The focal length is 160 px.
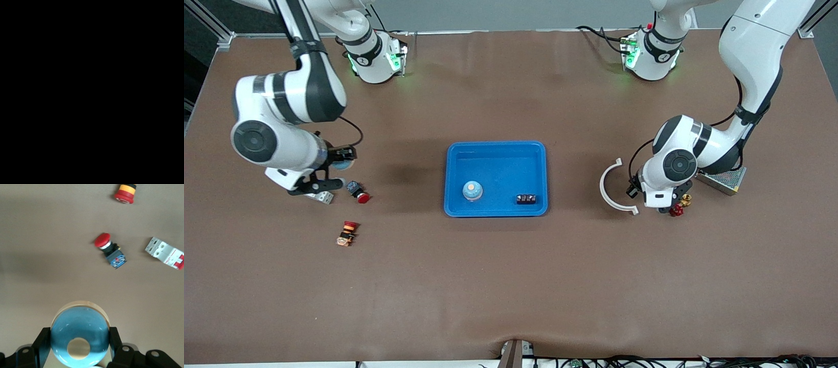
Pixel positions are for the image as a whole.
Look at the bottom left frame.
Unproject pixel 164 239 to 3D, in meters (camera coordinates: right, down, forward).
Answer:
(0.170, -0.087, 0.367)

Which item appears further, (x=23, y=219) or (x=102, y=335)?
(x=23, y=219)

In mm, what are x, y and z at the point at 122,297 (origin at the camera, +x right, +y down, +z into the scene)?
(84, 61, 435)

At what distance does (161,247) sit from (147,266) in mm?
78

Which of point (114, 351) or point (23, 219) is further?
point (23, 219)

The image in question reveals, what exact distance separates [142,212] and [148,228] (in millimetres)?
39

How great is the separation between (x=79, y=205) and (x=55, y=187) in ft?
0.173

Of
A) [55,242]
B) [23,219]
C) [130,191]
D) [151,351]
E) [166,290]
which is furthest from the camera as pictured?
[166,290]

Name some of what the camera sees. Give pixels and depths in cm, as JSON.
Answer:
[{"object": "blue dome bell", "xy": [79, 338], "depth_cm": 12.6}, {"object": "red push button", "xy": [109, 251], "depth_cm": 33.3}, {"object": "white circuit breaker", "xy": [166, 252], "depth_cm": 32.3}]

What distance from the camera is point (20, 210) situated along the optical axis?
295mm

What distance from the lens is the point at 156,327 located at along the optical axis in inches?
20.46

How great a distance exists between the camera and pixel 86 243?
0.346 metres

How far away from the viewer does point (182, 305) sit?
0.484 metres

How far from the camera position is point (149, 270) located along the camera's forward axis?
0.404 m

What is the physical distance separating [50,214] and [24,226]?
59mm

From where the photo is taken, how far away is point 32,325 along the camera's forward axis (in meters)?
0.439

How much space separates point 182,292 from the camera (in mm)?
457

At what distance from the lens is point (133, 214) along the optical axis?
1.082ft
